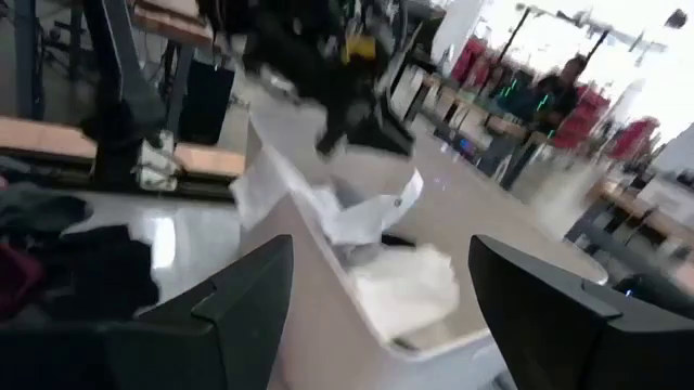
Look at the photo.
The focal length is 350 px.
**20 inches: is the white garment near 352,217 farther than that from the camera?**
No.

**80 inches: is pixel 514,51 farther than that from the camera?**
Yes.

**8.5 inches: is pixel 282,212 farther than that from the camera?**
Yes.

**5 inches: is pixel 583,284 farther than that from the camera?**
No.

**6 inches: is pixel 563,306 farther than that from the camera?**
No.

